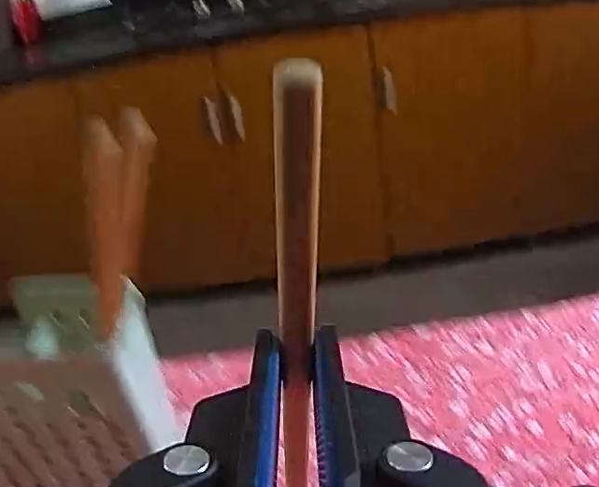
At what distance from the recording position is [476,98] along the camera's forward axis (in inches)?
54.31

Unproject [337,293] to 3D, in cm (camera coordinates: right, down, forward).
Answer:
(10.6, 13.7, 159.9)

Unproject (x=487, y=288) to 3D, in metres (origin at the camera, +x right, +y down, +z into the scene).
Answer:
(0.507, 0.126, 1.508)

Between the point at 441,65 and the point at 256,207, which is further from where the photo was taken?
the point at 256,207

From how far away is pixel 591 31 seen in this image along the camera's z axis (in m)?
1.29

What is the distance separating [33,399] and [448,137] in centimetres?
132.1

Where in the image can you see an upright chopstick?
(299, 203)

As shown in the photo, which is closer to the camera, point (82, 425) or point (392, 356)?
point (82, 425)

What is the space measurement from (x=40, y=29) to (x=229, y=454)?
2026 mm

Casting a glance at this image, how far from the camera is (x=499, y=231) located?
1574 millimetres

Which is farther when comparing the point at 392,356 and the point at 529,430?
the point at 392,356

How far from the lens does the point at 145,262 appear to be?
5.167ft

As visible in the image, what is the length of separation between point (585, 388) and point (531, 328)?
78 millimetres

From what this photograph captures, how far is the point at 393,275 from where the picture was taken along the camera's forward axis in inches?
64.66

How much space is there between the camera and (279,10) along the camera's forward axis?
1.34 m

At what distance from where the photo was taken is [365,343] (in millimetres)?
452

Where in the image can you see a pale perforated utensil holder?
(65, 408)

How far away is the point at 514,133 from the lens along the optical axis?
142.8 cm

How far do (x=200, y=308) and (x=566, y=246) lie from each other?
1.10 metres
